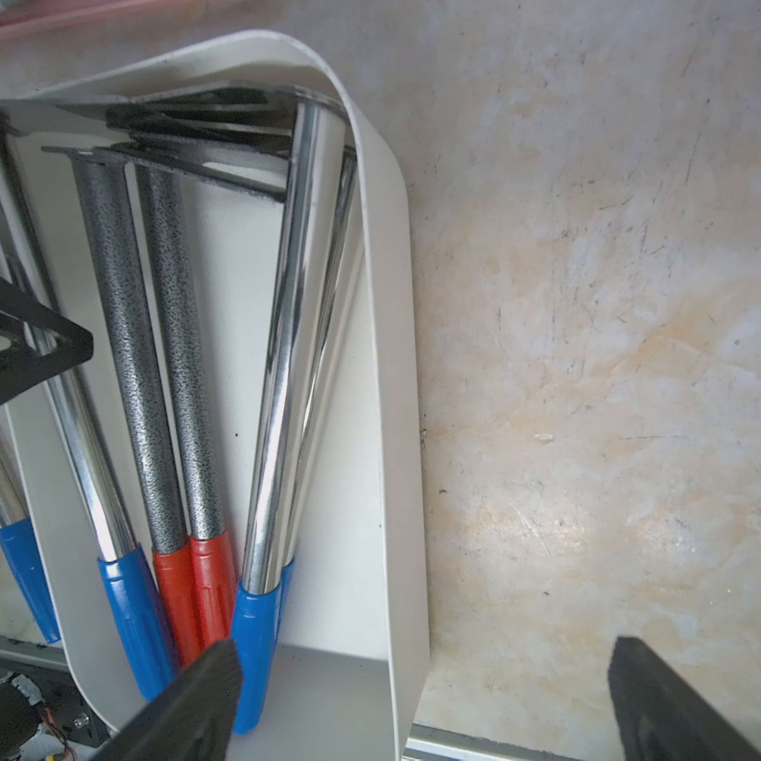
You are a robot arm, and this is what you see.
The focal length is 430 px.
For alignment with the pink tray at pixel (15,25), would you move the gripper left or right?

left

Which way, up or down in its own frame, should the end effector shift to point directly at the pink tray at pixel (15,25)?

up

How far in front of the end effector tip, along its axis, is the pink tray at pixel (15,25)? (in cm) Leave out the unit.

29.8

